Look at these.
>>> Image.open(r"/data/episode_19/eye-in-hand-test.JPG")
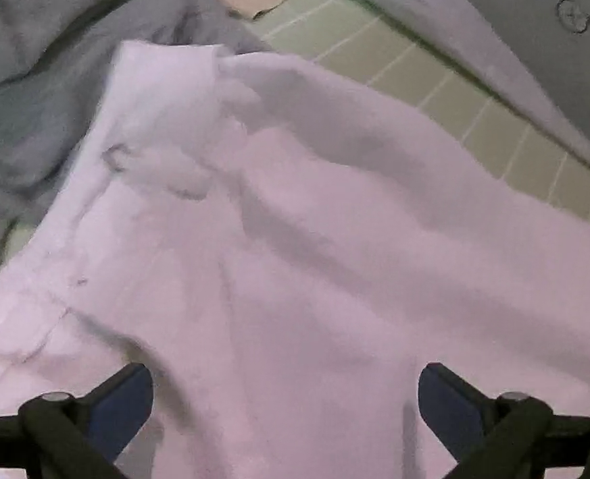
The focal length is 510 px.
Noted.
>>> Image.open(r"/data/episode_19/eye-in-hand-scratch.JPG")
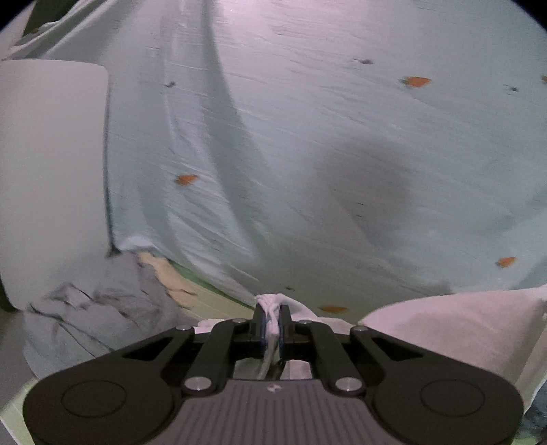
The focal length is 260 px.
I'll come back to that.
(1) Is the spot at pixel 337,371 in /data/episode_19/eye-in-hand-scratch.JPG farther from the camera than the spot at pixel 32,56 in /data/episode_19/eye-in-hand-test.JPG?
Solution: Nope
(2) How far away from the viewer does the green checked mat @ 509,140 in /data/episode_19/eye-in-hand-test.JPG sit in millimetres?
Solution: 342 millimeters
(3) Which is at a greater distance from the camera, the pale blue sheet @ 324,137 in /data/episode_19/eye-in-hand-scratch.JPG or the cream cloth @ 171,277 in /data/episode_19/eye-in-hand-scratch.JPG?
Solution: The cream cloth
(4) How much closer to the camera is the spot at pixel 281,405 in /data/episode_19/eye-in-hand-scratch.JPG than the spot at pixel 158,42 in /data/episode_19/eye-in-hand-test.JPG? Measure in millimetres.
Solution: 191 millimeters
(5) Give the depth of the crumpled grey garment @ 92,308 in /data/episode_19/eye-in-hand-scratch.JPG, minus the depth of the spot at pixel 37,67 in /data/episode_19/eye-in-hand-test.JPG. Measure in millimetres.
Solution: 189 millimeters
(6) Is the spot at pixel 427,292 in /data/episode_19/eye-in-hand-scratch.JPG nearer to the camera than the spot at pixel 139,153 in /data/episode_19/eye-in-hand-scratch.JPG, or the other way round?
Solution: The spot at pixel 427,292 in /data/episode_19/eye-in-hand-scratch.JPG
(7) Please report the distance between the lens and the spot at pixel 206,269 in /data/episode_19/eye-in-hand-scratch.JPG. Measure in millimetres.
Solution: 676 millimeters
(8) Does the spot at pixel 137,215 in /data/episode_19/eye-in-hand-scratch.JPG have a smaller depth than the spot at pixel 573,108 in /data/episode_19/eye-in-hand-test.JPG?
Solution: Nope
